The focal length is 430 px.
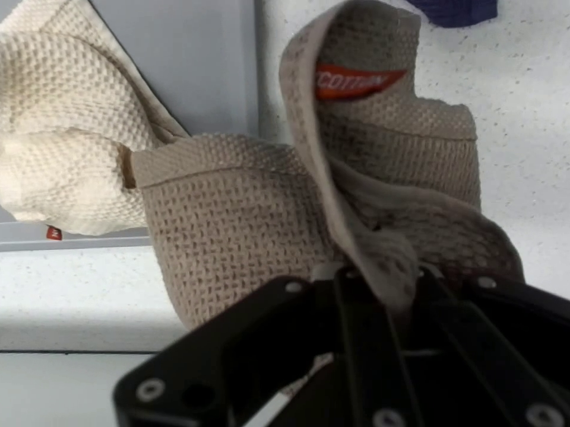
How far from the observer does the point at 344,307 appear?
102 mm

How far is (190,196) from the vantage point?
0.518 ft

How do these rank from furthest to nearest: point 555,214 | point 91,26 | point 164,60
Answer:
point 555,214
point 164,60
point 91,26

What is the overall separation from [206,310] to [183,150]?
59mm

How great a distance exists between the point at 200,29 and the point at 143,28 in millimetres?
35

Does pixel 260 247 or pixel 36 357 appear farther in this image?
pixel 36 357

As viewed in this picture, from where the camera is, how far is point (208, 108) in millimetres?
305

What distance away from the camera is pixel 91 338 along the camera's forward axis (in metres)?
0.493

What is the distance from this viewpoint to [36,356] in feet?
1.640

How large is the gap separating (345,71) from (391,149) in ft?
0.109

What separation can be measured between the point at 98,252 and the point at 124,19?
22.0 cm

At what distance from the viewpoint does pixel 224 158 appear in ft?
0.515

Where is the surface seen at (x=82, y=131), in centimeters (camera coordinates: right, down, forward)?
(-12.7, -5.2, 27.1)

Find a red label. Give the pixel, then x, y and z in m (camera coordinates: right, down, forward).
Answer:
(354, 81), at (0.025, -0.048, 0.156)

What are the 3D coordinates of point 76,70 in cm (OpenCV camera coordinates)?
(-12.5, -8.6, 25.8)

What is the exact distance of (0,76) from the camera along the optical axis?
246 millimetres

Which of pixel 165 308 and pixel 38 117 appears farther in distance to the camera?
pixel 165 308

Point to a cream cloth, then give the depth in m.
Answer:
(57, 118), 0.262 m

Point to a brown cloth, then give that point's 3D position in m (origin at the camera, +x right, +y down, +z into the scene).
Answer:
(241, 220), at (-0.015, 0.002, 0.155)

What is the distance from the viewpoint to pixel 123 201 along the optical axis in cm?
27.5
